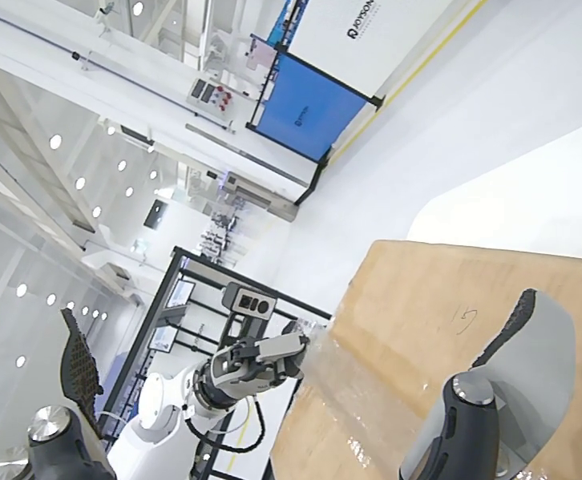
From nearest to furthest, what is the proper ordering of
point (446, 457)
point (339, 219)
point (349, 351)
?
1. point (446, 457)
2. point (349, 351)
3. point (339, 219)

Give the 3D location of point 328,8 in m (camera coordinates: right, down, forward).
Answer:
(0.279, -1.881, 3.239)

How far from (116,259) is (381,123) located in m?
4.440

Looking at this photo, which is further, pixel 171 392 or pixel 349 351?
pixel 171 392

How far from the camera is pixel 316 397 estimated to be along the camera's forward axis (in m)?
0.333

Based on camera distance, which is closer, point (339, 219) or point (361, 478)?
point (361, 478)

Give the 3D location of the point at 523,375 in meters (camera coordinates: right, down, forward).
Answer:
(0.050, 0.029, 0.080)

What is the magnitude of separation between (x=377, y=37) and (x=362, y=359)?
11.681ft

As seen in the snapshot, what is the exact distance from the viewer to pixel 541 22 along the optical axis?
1792 mm

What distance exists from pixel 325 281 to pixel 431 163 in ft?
4.235

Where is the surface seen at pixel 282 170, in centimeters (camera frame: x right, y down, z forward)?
(-15.6, -84.5, 483.5)

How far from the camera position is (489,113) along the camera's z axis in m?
1.898

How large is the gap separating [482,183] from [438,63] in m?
2.693

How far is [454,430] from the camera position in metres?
0.070

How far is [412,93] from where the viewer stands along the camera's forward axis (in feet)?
10.241

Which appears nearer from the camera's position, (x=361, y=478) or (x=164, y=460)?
(x=361, y=478)

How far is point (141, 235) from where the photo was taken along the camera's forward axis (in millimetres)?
5984

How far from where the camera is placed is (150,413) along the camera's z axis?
0.496 metres

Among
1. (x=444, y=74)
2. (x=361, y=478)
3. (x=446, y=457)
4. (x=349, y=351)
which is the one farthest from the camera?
(x=444, y=74)

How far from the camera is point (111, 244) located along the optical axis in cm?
589.8

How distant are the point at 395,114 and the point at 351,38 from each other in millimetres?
781

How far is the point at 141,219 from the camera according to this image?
19.977ft

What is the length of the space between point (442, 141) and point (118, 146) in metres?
5.157
